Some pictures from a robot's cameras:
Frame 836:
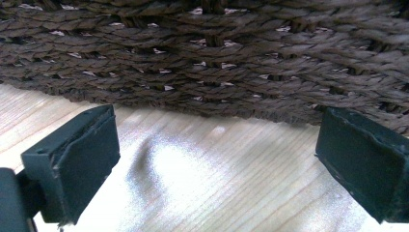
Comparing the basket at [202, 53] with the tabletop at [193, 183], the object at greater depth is the tabletop.
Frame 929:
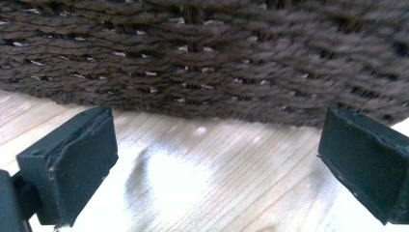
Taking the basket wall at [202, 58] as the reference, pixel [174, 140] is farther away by 3.5 centimetres.
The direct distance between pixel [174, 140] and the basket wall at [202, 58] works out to 5.4 centimetres.
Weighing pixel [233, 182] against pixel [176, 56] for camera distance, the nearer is pixel [176, 56].
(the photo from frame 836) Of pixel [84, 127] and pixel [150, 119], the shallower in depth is pixel [84, 127].
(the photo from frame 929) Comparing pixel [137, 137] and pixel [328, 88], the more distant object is pixel [137, 137].
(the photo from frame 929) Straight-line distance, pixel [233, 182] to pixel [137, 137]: 6.0 centimetres.
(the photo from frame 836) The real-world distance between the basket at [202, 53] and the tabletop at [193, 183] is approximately 6.4 centimetres.
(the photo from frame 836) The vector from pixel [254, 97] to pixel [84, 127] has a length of 7.0 centimetres.
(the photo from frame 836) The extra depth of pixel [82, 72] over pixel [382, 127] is 3.7 centimetres.
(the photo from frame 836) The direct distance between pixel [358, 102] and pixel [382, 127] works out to 1.6 centimetres.
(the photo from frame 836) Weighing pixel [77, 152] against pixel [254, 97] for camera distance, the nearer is pixel [77, 152].
